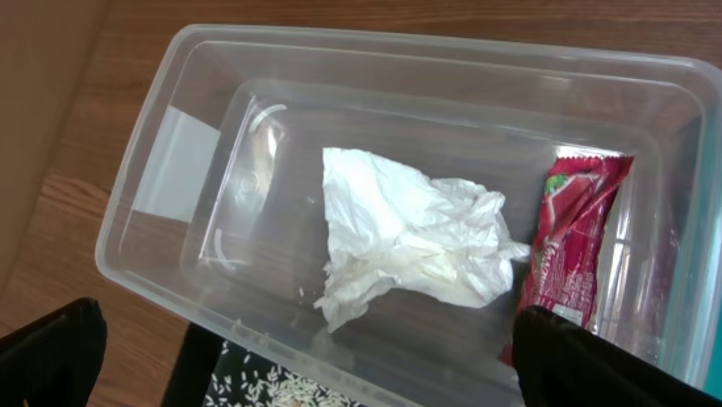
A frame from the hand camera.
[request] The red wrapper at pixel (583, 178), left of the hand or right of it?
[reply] Right.
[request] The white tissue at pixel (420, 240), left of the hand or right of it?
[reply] Right.
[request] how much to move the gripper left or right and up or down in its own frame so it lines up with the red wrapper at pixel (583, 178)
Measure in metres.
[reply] Right by 0.165 m / down by 0.044 m.
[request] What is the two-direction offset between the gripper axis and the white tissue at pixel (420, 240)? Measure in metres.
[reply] Right by 0.069 m / down by 0.085 m.
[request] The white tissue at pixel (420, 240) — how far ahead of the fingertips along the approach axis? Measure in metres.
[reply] 0.152 m.
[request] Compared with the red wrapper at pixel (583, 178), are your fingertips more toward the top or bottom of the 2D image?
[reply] Bottom.
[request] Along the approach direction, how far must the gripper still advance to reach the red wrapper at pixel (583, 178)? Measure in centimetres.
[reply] 15.8 cm.
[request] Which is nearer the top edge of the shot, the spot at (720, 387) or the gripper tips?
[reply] The gripper tips.
